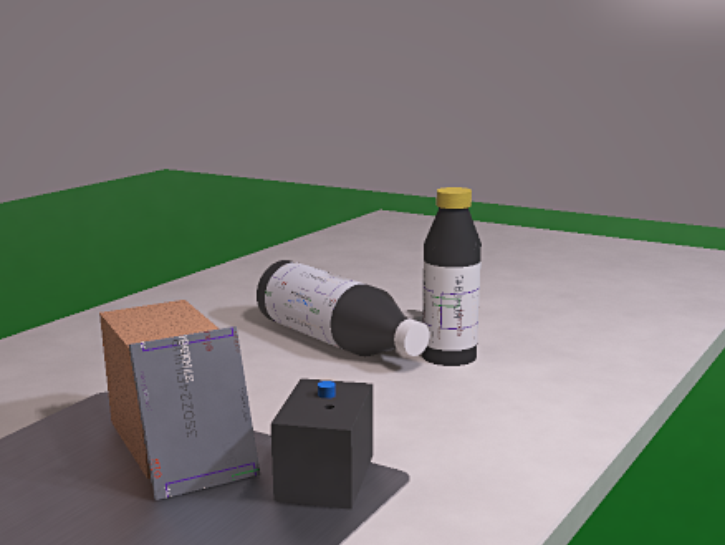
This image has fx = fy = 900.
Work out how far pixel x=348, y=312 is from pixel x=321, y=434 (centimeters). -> 25.8
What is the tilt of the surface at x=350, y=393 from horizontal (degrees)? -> 0
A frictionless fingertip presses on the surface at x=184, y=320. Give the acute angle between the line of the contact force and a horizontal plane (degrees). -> 90
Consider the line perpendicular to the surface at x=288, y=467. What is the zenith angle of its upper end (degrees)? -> 90
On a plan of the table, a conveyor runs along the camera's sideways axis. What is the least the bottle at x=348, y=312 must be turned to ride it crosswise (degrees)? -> 41
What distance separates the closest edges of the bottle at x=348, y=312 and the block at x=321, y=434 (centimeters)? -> 15.3
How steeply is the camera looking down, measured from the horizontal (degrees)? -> 16
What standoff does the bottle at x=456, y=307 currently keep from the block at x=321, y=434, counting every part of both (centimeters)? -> 19.0
